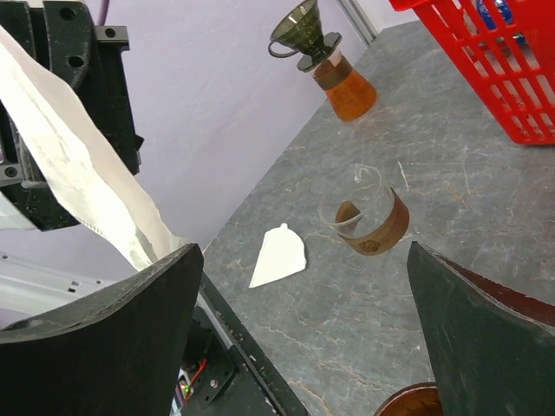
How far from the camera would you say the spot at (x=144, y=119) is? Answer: Roughly 76.0 cm.
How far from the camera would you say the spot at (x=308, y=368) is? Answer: Roughly 43.4 cm.
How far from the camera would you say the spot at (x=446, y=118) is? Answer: Roughly 53.1 cm.
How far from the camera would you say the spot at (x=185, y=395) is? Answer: Roughly 54.4 cm.
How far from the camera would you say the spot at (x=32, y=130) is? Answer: Roughly 14.6 cm.
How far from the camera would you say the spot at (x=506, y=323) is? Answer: Roughly 7.2 cm.
